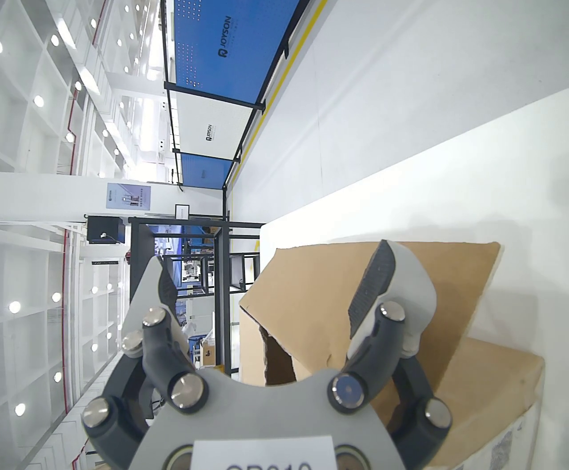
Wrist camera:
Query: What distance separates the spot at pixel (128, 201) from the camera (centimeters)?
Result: 331.9 cm
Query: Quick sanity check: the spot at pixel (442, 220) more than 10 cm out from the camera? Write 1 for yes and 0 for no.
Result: 1
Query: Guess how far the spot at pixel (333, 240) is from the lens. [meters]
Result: 0.383 m
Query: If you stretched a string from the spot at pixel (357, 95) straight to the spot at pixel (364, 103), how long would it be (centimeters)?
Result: 10.3 cm
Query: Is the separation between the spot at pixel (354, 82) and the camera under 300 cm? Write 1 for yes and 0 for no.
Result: 1
